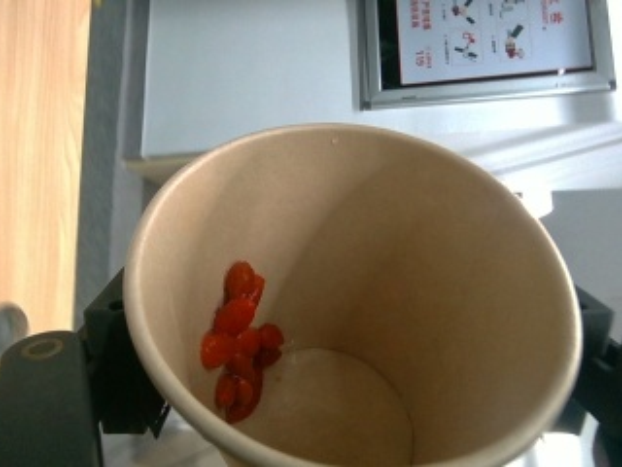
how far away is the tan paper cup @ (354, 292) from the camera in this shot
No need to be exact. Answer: About 6 inches
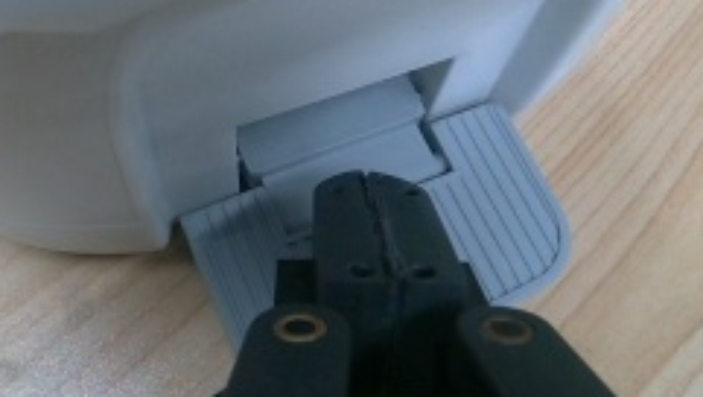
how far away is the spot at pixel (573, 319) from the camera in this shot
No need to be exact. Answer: About 5 inches
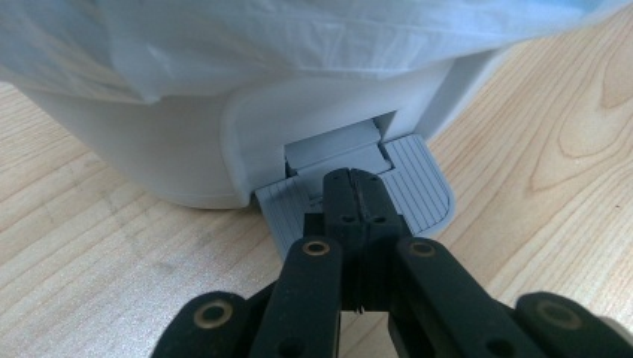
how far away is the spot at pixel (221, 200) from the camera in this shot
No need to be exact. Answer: About 4 inches
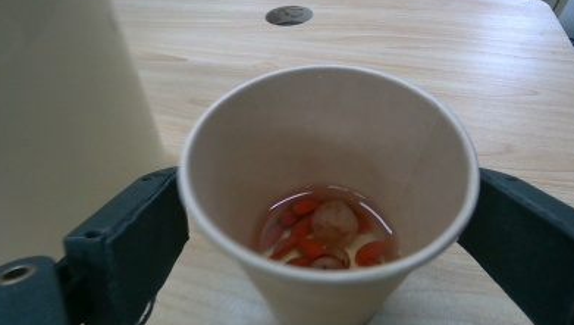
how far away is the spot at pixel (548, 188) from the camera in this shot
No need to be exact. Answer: About 6 inches
